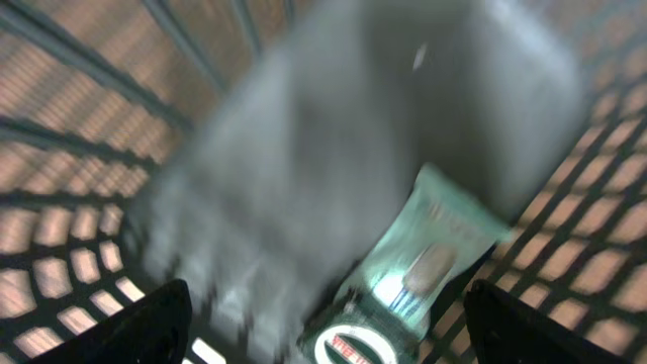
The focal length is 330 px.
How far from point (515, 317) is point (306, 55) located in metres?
0.230

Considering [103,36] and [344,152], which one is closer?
[103,36]

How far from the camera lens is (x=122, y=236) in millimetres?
229

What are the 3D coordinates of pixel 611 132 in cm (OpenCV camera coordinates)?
(20.9, -3.6, 23.8)

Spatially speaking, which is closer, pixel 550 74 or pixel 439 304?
pixel 439 304

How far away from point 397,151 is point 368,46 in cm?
8.7

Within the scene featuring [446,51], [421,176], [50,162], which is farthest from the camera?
[446,51]

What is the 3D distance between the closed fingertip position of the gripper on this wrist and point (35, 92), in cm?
12.5

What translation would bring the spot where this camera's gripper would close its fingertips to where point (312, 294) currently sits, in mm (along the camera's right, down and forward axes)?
(-9, 53, 157)

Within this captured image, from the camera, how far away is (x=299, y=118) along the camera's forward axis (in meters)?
0.254

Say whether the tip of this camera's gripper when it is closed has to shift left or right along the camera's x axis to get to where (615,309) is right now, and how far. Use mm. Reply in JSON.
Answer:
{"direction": "right", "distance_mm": 139}

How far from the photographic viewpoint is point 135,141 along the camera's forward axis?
190 millimetres

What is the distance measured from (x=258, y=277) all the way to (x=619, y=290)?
0.216m

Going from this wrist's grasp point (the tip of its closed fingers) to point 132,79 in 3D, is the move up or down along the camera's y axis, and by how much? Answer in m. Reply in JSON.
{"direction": "up", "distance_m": 0.082}

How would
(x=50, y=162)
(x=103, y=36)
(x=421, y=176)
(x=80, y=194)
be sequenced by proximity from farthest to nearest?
(x=421, y=176) > (x=80, y=194) > (x=50, y=162) > (x=103, y=36)

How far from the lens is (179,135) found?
8.92 inches

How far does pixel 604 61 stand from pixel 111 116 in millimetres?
336

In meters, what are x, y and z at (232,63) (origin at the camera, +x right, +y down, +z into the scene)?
(-0.062, -0.078, 0.215)

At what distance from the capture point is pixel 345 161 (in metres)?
0.258

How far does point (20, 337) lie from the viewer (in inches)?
5.65

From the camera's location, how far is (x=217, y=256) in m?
0.247

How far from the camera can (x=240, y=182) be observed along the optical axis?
0.249 metres

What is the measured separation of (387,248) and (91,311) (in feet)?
0.617

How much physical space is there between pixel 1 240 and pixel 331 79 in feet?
0.703

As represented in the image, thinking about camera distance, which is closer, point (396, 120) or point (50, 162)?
point (50, 162)

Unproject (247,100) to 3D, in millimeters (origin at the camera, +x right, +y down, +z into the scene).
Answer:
(-59, -62, 247)

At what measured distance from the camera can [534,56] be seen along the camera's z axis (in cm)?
27.4
